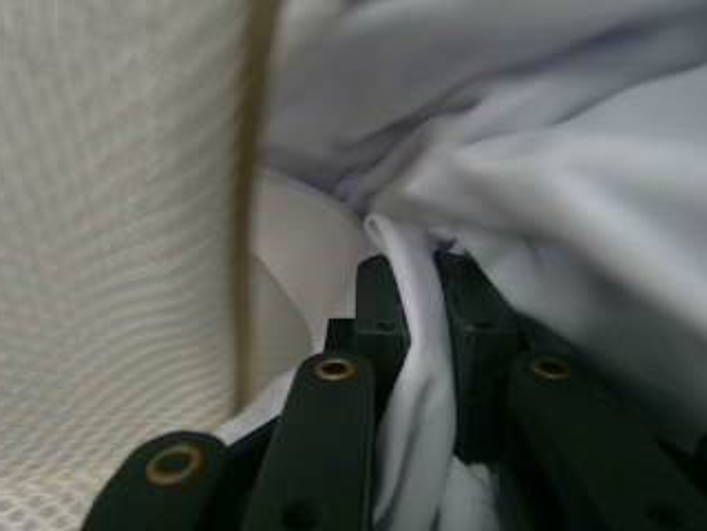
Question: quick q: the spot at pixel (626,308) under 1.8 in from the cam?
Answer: no

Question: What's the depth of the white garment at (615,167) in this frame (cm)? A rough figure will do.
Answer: 7

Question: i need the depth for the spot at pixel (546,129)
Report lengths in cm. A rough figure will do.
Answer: 8

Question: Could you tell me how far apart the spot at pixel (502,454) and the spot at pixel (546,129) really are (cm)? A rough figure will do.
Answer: 5

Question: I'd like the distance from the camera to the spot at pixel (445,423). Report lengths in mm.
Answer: 76

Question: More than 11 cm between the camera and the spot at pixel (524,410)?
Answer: no

